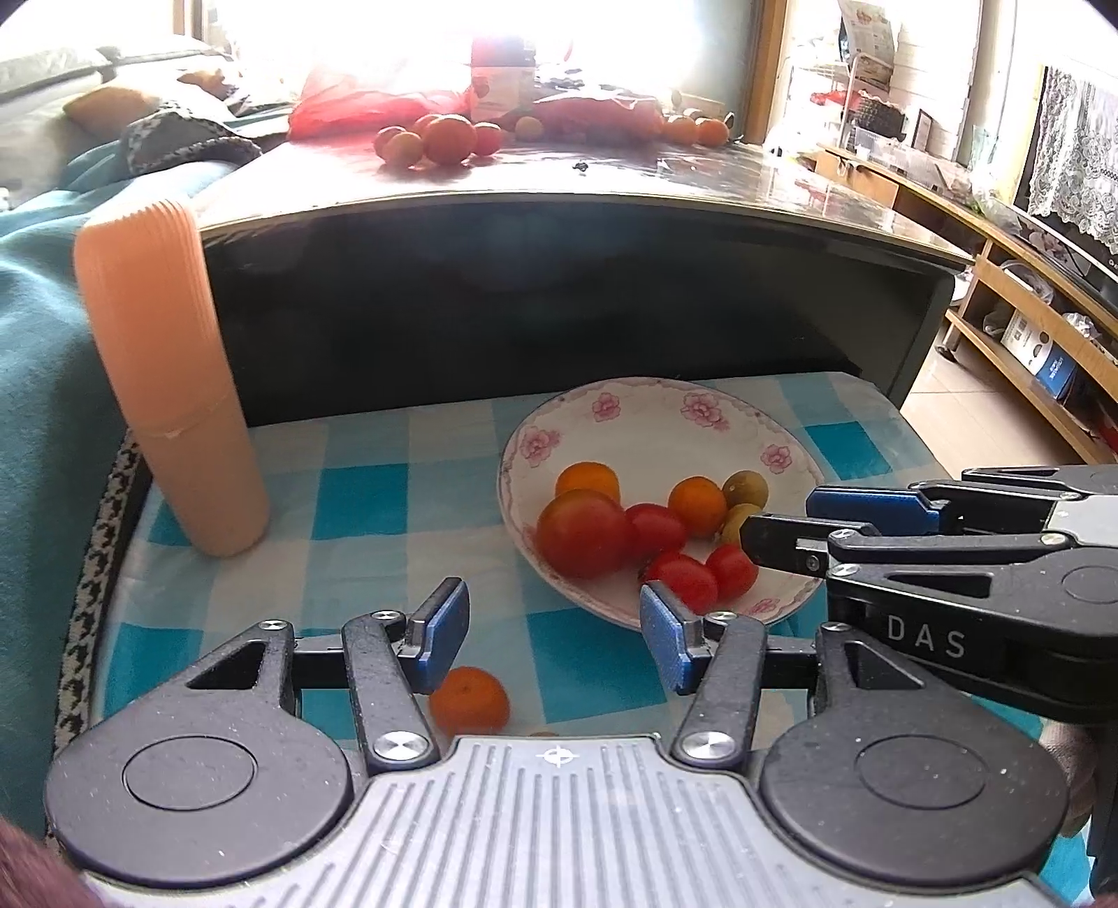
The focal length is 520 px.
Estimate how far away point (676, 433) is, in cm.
32.6
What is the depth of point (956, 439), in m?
0.863
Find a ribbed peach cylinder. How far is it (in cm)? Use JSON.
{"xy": [138, 256], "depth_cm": 13.6}
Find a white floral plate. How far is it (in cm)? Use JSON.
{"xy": [662, 433], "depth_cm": 32.6}
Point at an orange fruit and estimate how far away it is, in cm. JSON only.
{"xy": [697, 499], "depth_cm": 26.3}
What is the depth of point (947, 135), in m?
1.120
